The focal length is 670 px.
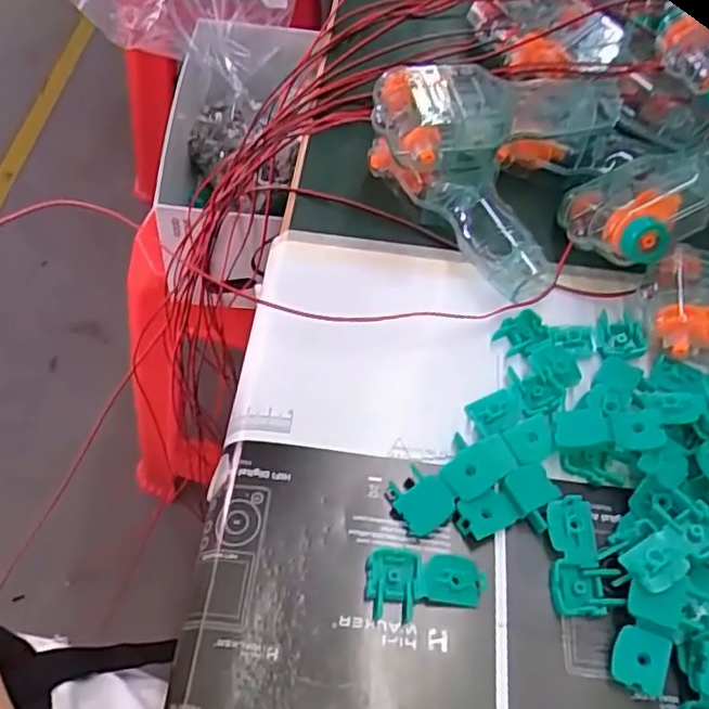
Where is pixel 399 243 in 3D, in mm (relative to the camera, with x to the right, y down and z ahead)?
(23, -57, 345)

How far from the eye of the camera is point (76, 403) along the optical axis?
3.626ft

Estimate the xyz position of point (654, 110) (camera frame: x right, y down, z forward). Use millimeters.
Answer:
(177, -144, 395)

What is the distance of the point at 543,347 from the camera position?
0.310m

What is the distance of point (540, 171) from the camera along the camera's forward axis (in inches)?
14.84

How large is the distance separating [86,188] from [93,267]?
0.487ft

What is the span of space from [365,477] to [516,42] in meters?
0.274

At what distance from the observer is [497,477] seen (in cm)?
27.2

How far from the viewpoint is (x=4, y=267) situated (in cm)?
121.7

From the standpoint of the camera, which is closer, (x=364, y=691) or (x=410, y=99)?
(x=364, y=691)

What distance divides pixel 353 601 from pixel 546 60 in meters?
0.306

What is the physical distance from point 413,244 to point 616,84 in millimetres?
140

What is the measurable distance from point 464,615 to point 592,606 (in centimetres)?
4.8

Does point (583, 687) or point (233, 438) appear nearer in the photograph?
point (583, 687)

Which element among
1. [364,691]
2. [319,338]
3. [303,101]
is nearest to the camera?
[364,691]

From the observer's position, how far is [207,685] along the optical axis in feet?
0.761

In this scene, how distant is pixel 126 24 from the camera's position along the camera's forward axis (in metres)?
0.539

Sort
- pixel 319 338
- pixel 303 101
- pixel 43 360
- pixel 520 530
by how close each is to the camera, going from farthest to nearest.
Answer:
1. pixel 43 360
2. pixel 303 101
3. pixel 319 338
4. pixel 520 530

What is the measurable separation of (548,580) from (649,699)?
0.051 meters

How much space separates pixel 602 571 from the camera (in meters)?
0.256

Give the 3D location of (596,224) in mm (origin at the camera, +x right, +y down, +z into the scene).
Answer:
(118, -63, 325)

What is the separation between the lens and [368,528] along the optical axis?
0.267 metres
